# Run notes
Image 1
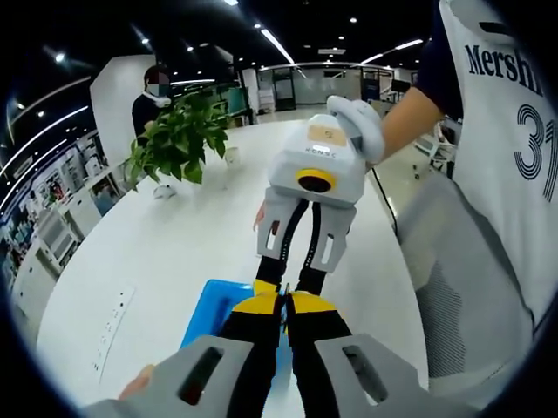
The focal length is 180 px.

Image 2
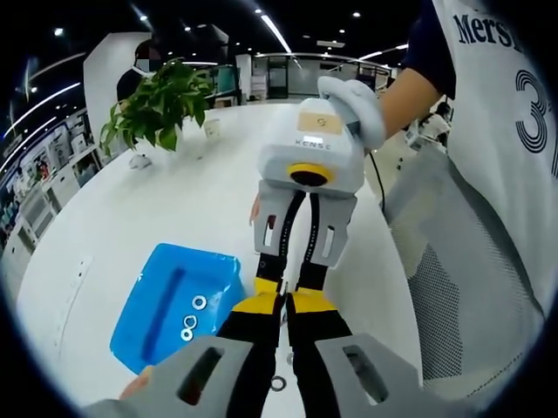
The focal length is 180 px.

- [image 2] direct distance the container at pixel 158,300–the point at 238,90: 183.1 centimetres
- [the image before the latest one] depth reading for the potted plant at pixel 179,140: 41.9 centimetres
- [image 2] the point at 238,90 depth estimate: 147.1 centimetres
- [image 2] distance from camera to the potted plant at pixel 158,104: 32.7 centimetres
